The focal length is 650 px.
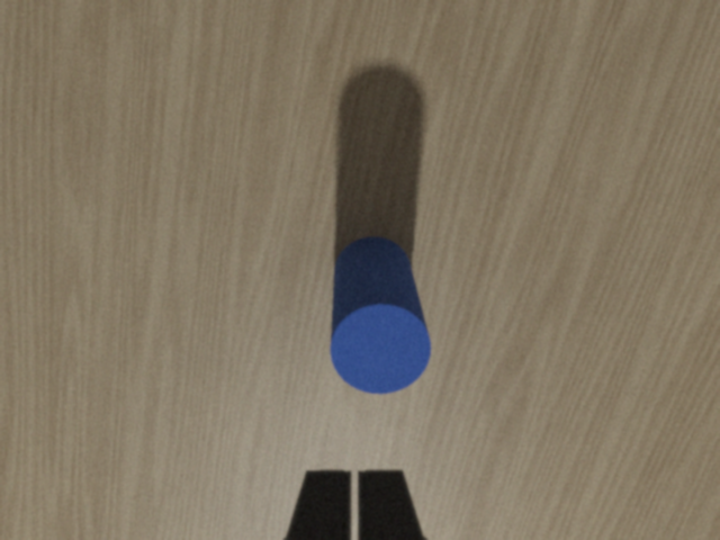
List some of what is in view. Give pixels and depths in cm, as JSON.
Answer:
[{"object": "cylinder", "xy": [377, 318], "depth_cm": 15.5}]

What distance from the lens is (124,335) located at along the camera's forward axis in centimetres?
21.2

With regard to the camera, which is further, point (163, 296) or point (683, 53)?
point (163, 296)

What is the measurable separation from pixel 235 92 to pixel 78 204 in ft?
0.194

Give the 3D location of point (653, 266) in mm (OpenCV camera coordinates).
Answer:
(93, -1, 207)

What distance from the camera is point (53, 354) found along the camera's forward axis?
0.214 metres

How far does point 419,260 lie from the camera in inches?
8.06

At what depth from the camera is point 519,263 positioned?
20.6 cm

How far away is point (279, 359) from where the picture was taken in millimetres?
216

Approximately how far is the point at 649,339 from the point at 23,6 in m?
0.214

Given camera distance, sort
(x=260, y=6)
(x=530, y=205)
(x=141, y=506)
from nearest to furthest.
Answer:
(x=260, y=6)
(x=530, y=205)
(x=141, y=506)

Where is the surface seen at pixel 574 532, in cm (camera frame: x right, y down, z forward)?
(8.1, 9.9, 24.6)

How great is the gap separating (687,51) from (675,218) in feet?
0.162

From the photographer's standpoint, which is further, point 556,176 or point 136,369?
point 136,369

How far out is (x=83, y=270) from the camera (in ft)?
0.668

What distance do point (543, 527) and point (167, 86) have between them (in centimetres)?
20.2

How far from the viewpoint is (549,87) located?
18.6 cm

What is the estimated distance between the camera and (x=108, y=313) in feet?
0.686
